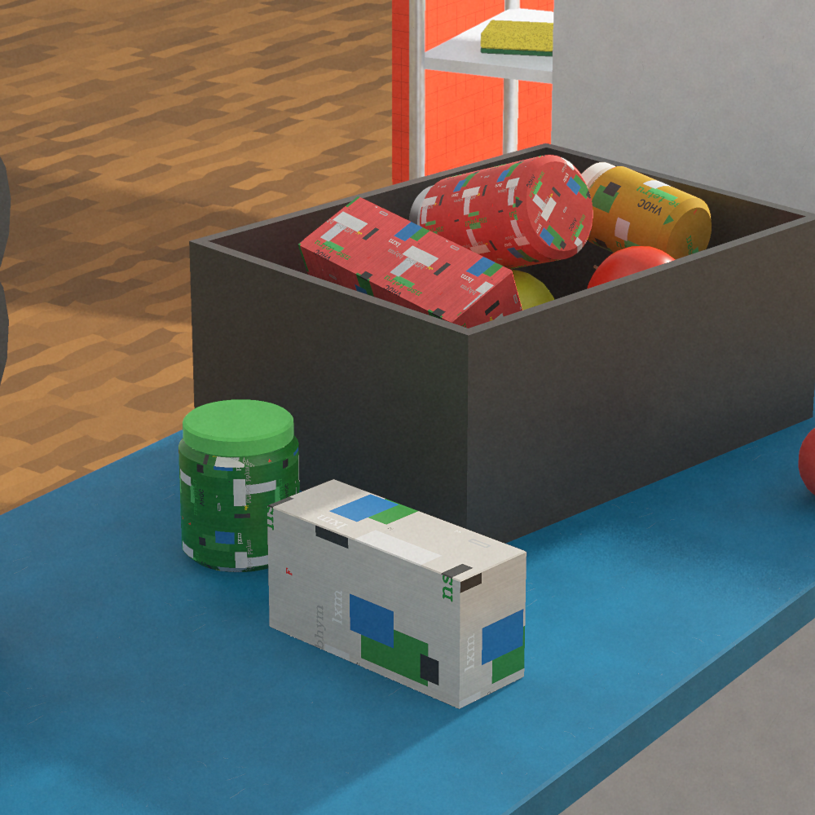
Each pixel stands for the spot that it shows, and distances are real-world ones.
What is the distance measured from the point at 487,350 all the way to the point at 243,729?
0.35 m

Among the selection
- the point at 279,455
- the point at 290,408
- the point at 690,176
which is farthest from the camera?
the point at 690,176

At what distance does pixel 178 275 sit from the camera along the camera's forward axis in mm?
4485

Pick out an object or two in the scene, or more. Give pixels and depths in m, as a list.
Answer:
- box (398,592): 1.729 m

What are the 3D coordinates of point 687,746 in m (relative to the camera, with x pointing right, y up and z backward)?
(0.278, -0.336, -2.688)

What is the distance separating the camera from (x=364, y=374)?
1.96 meters

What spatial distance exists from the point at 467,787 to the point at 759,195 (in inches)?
38.22

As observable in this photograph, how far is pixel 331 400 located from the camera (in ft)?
6.55

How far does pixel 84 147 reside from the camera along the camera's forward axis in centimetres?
521.4

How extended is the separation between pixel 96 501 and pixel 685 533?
0.44m

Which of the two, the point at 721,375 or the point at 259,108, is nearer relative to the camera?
the point at 721,375

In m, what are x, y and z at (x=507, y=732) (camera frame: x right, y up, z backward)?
(0.062, -0.203, -1.690)

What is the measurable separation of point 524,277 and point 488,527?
0.27m

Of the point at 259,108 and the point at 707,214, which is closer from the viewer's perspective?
the point at 707,214

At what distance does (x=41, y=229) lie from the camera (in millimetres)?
4721

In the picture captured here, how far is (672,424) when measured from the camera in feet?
6.77

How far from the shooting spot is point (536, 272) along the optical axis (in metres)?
2.35

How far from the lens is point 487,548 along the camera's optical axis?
173.2 cm
